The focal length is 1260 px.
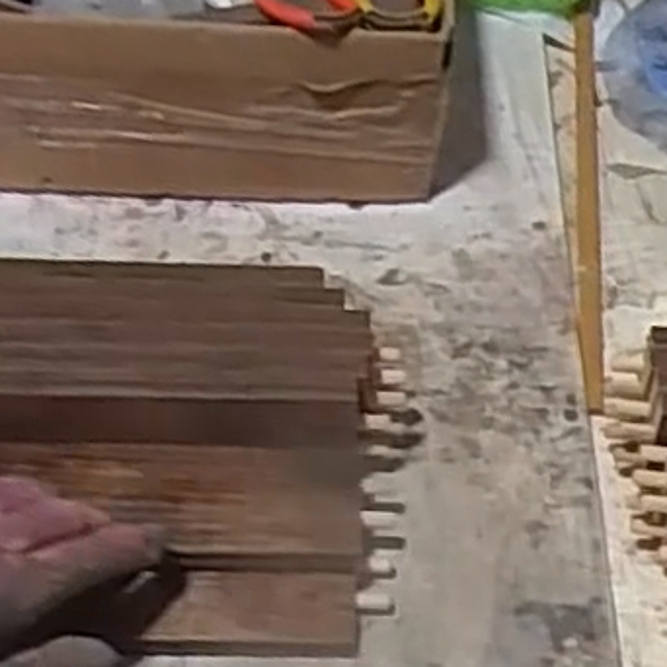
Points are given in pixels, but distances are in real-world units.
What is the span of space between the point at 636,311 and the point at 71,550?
1.321 feet

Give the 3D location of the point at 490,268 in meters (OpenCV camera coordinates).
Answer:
(0.099, -0.041, 0.787)

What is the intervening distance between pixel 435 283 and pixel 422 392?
9.4 cm

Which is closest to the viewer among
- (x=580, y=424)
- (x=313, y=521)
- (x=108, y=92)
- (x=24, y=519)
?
(x=24, y=519)

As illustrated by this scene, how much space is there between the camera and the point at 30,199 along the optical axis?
0.836 metres

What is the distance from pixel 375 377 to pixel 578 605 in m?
0.154

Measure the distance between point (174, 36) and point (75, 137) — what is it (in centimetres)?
10.5

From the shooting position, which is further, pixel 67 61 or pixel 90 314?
pixel 67 61

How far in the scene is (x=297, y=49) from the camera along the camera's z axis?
0.741 meters

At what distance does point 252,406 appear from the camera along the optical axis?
625 mm

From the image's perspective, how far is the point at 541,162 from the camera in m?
0.873

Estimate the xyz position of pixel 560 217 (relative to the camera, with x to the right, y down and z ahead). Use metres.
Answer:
(0.151, -0.077, 0.830)

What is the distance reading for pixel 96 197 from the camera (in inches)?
32.70

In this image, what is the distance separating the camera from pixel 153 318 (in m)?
0.659

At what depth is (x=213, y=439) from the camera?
2.094ft

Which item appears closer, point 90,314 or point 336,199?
point 90,314

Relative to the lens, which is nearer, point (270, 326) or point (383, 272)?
point (270, 326)

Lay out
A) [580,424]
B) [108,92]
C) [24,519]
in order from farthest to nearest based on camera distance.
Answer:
[108,92] > [580,424] > [24,519]

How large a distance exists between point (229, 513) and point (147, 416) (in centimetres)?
6.5

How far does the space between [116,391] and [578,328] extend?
287 mm

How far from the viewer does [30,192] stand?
83.5cm

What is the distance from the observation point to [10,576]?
50.6 centimetres

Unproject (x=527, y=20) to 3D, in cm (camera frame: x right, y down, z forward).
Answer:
(15.5, -25.0, 100.0)
